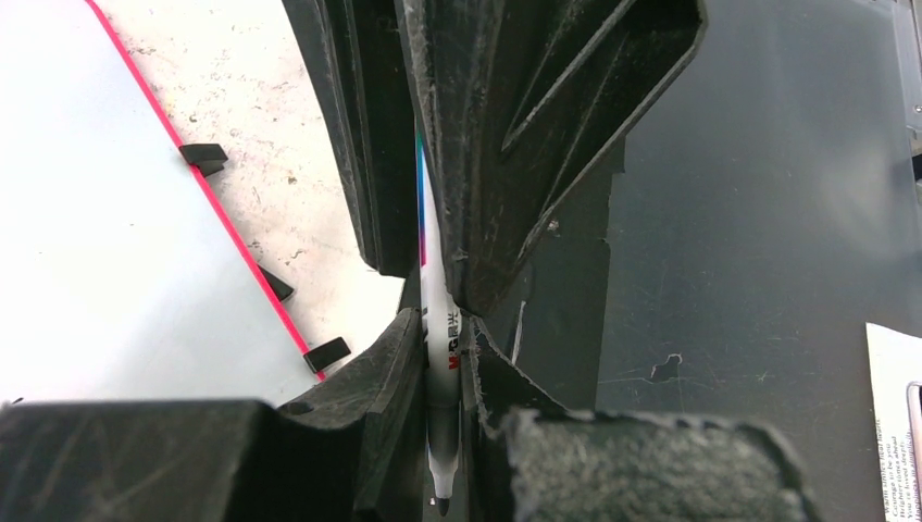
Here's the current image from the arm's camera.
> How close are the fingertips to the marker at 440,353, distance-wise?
35 millimeters
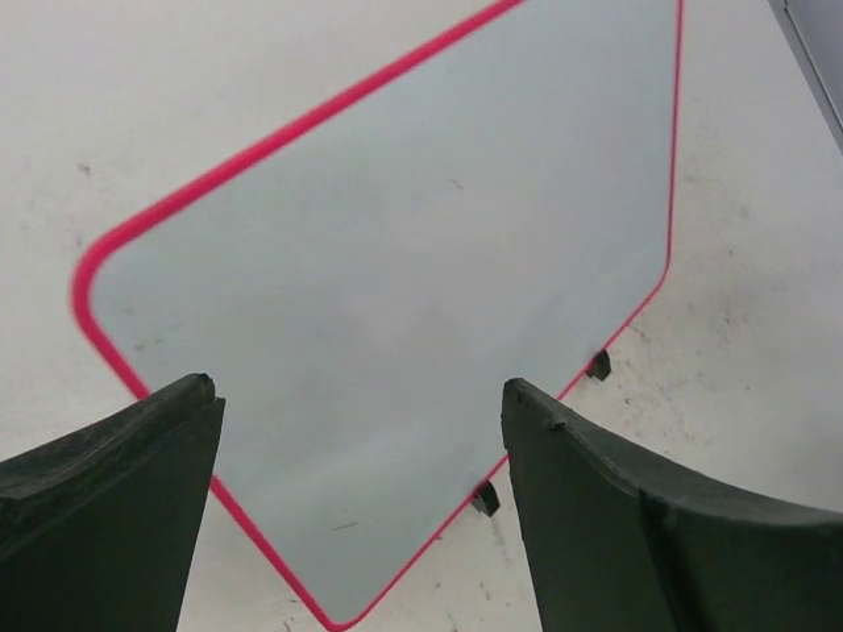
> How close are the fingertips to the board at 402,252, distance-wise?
142 millimeters
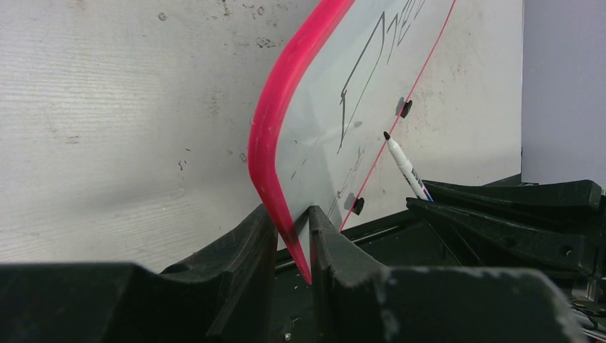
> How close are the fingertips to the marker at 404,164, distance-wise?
127 millimeters
